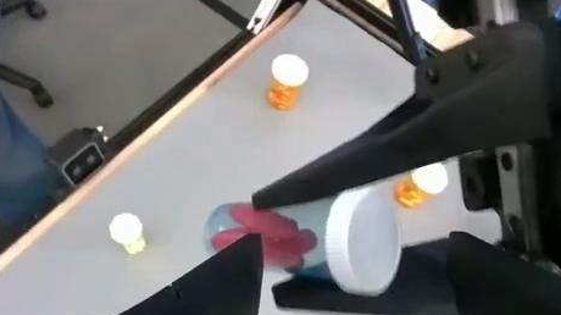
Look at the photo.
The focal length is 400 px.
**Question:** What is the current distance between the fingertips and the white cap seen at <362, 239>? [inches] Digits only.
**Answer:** 0.5

